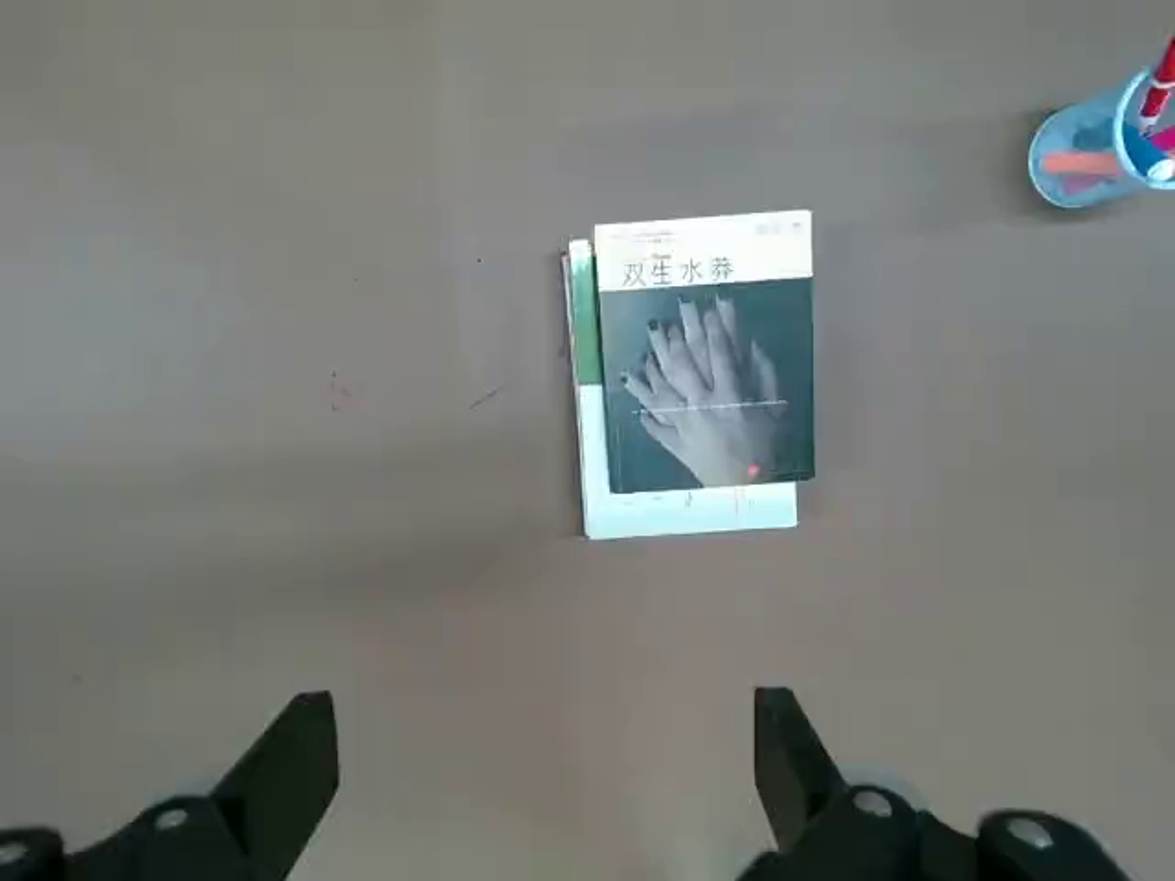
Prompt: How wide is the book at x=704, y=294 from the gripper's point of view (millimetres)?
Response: Around 162 mm

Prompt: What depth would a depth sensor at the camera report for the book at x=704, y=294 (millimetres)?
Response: Around 545 mm

